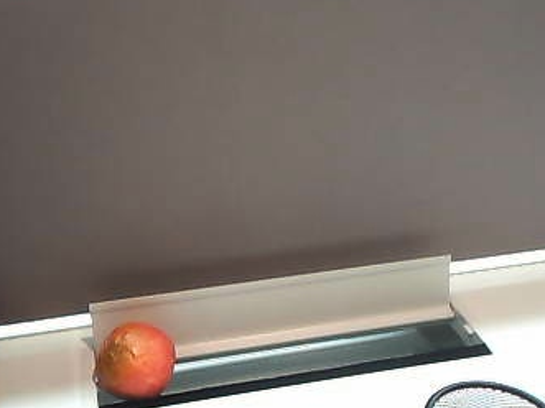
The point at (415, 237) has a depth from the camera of 797 millimeters.
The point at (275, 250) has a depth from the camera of 762 millimeters.
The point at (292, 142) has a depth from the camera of 708 millimeters.
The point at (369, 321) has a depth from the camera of 772 millimeters.
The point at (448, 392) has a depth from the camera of 528 millimeters.
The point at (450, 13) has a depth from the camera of 687 millimeters.
